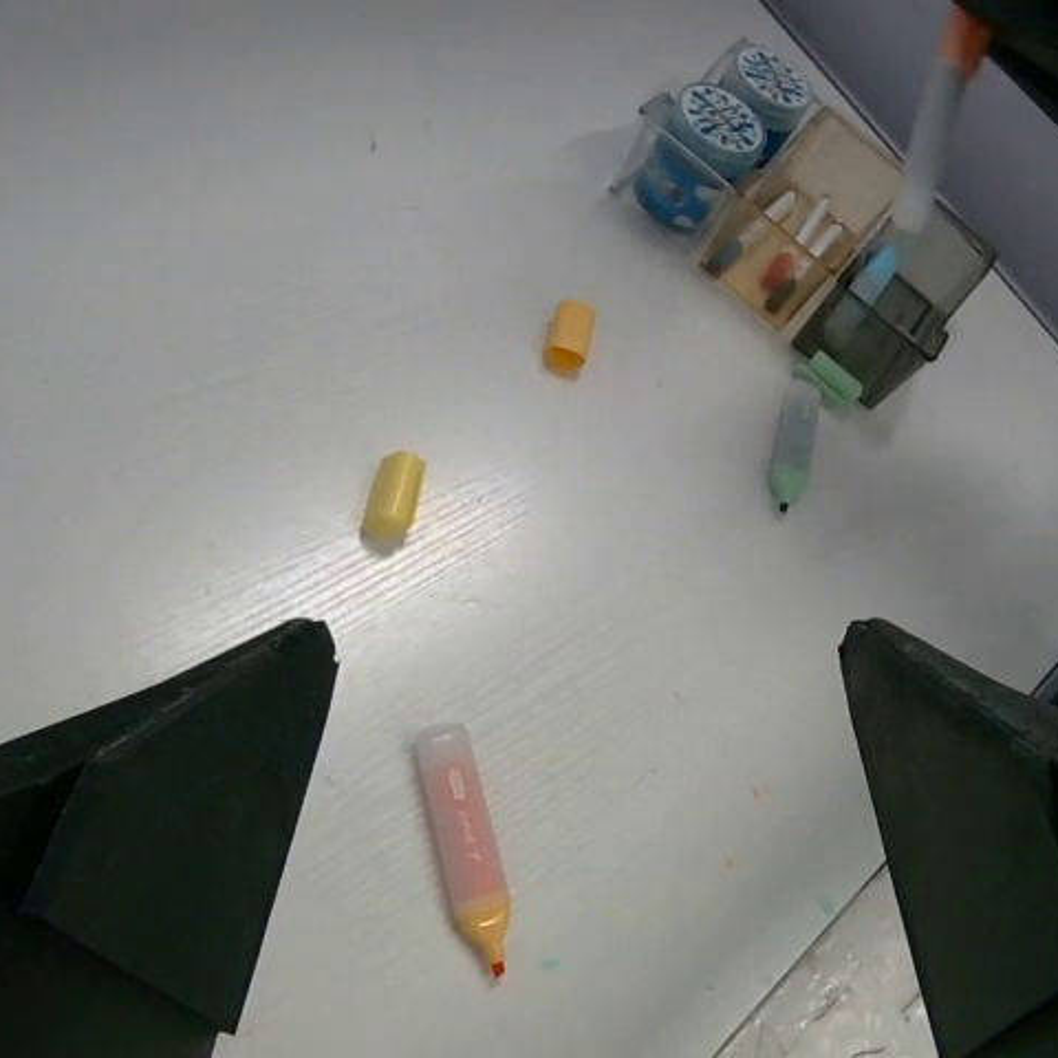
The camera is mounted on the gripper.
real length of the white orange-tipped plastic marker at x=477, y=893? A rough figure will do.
Around 4 in

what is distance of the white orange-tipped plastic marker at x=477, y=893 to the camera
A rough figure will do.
Around 14 in

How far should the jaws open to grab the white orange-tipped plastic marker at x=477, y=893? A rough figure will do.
Around 1 in

